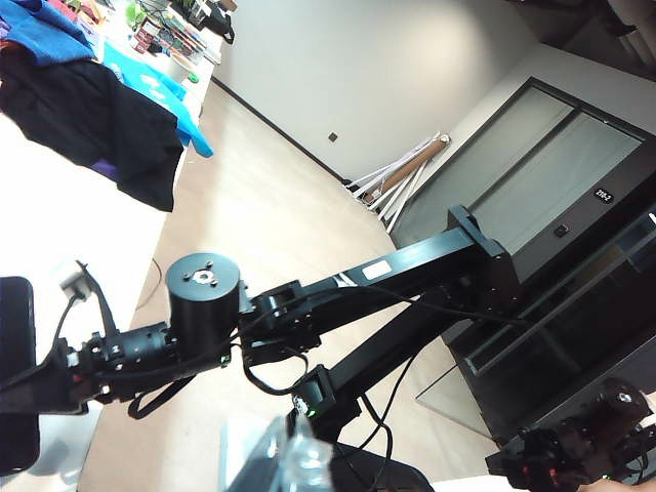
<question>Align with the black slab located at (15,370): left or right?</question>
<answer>left</answer>
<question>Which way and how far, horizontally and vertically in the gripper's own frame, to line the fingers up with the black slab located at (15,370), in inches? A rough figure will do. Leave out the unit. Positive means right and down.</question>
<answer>-11, 9</answer>
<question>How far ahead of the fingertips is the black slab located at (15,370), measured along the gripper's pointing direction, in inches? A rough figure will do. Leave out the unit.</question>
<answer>9</answer>
